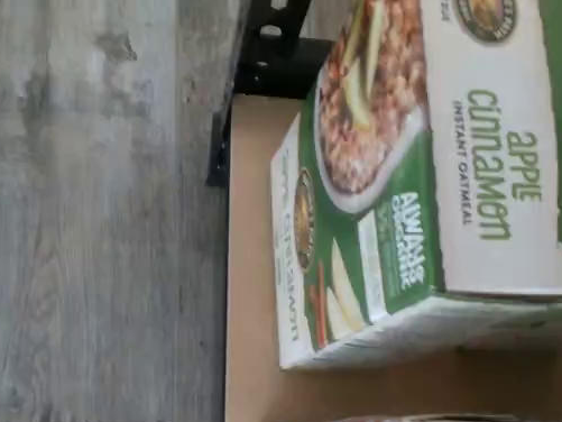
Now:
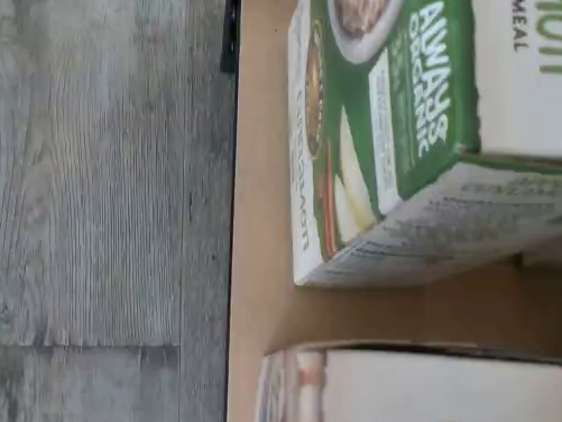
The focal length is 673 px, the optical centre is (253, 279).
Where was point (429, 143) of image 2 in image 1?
[410, 281]
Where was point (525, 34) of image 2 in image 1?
[470, 214]
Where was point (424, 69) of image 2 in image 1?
[405, 233]
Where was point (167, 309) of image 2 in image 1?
[161, 391]
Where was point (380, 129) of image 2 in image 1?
[369, 263]
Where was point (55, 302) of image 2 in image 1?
[60, 387]
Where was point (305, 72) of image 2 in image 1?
[294, 202]
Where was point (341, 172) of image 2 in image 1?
[333, 286]
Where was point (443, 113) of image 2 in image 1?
[420, 264]
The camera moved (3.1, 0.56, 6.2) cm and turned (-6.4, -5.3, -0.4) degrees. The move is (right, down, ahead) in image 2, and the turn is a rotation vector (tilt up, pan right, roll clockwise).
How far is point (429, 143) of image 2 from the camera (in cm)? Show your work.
Match in image 1: (410, 281)
Lens distortion: small
Corrected for the turn = (410, 281) rotated by (6.4, 5.3, 0.4) degrees = (479, 206)
Shift in y = 206 - 143 = 63 px
Pixels from centre = 206 - 279 = -73 px
Depth = (focal length × move down - pixels from centre × move ahead) / shift = (673 × 0.56 - (-73) × 6.2) / 63 = (376.88 - (-452.6)) / 63 = 829.48 / 63 = 13.2 cm
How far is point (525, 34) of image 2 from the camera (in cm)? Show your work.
Match in image 1: (470, 214)
Lens distortion: small
Corrected for the turn = (470, 214) rotated by (6.4, 5.3, 0.4) degrees = (546, 135)
Shift in y = 135 - 34 = 101 px
Pixels from centre = 135 - 279 = -144 px
Depth = (focal length × move down - pixels from centre × move ahead) / shift = (673 × 0.56 - (-144) × 6.2) / 101 = (376.88 - (-892.8)) / 101 = 1269.68 / 101 = 12.6 cm
